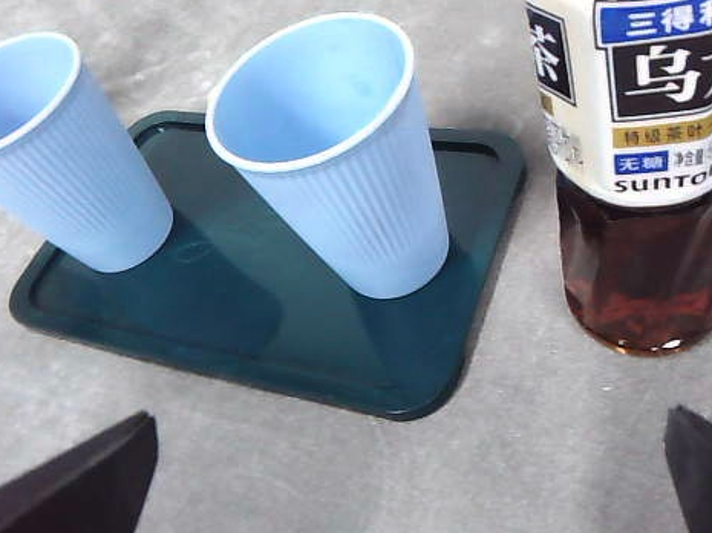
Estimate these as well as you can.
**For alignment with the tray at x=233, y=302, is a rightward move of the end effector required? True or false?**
False.

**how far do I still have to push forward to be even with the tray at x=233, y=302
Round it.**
21 cm along the approach axis.

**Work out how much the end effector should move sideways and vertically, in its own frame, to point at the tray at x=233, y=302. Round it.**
It's 9 cm to the left and 7 cm down in the gripper's frame.

